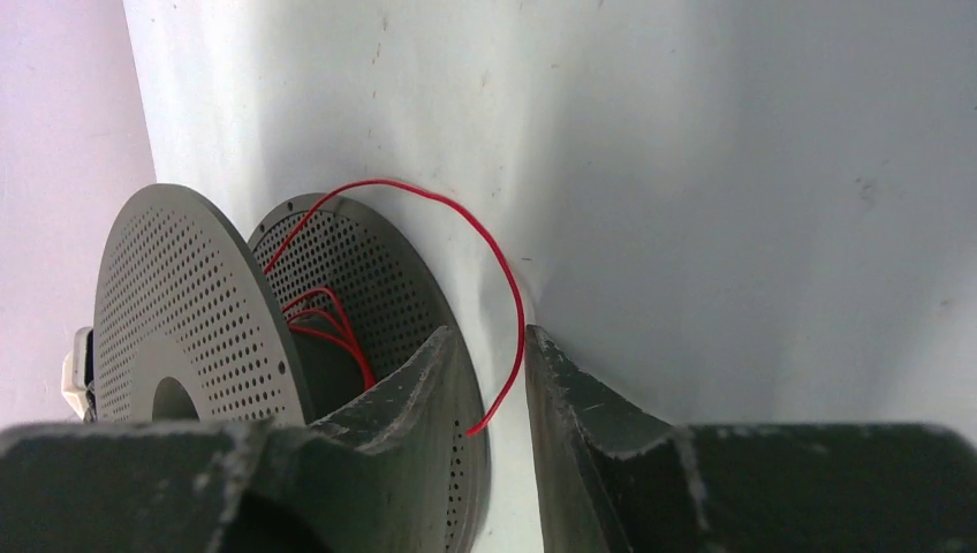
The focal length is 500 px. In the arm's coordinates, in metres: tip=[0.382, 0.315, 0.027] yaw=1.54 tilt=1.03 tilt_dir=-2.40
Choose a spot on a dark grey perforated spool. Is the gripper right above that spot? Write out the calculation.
Dark grey perforated spool: at (350, 254)
Where the gripper would land: (517, 328)
Gap right in the image ~ -0.088 m
Gap up in the image ~ 0.013 m
Image right, in the arm's axes = (cos(yaw), sin(yaw)) = (cos(1.54), sin(1.54)) = (0.031, 1.000)
Image up, in the arm's axes = (-sin(yaw), cos(yaw)) = (-1.000, 0.031)
Move = gap right * image right + gap up * image up = -0.088 * (0.031, 1.000) + 0.013 * (-1.000, 0.031) = (-0.016, -0.088) m
Goal = tip + move = (0.382, 0.315) + (-0.016, -0.088) = (0.366, 0.227) m
Distance to move = sqrt((-0.016)**2 + (-0.088)**2) = 0.089 m
Lined up (within 0.02 m)? 0.089 >= 0.02, so no
